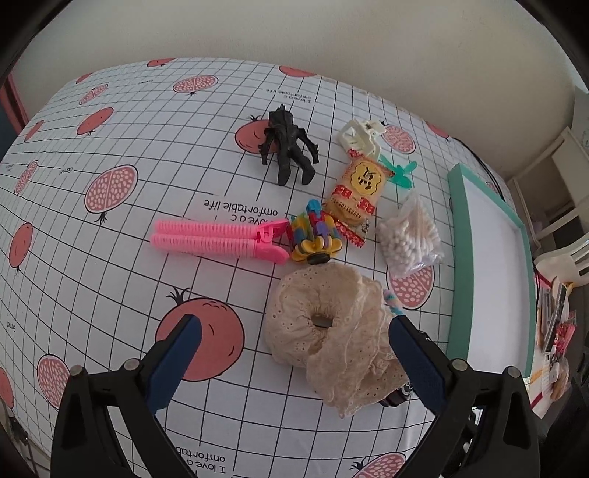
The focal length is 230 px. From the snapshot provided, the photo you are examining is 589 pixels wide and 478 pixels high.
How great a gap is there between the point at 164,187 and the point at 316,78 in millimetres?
322

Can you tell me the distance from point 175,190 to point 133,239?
60 mm

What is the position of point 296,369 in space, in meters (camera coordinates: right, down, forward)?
(0.003, 0.088, 0.154)

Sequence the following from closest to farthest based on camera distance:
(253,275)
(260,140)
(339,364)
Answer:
(339,364) < (253,275) < (260,140)

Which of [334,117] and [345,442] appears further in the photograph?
[334,117]

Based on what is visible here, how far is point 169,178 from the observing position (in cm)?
18.9

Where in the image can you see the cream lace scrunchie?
[328,331]

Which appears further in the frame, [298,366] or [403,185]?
[403,185]

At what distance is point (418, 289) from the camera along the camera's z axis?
0.202m

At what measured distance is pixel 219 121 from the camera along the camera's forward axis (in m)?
0.227

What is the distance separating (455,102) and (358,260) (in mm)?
496

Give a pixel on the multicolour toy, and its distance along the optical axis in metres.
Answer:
(313, 235), 0.175 metres

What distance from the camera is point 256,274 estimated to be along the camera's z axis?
0.175 meters

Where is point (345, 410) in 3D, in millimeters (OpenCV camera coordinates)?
(36, 107, 123)

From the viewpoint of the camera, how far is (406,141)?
0.297 m

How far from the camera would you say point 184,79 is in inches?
10.02

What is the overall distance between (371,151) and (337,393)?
243 mm

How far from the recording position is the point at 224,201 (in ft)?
0.625

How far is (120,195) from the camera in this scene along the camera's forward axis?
0.568 feet
